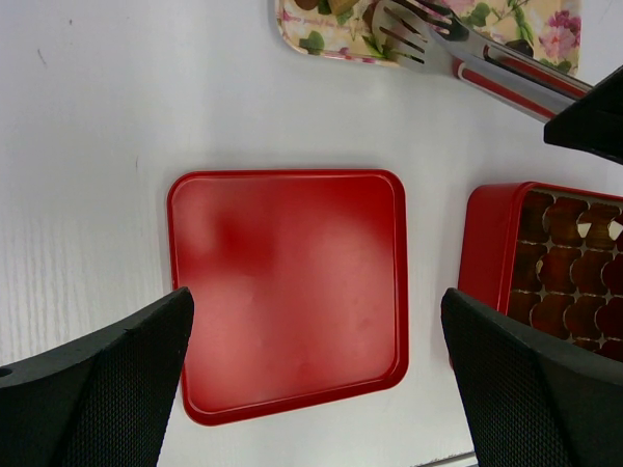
left or right: which way does the brown gridded insert located at (577, 277) go to reach the red lid located at (289, 258)?
(a) right
(b) left

b

Of the two objects the red box located at (506, 267) and the tray located at (547, 23), which is at the greater distance from the gripper's fingertips?
(a) the red box
(b) the tray

b

Down or up: in the picture, where is the tray located at (547, 23) compared with the red lid located at (289, 258)?
(a) down
(b) up

b

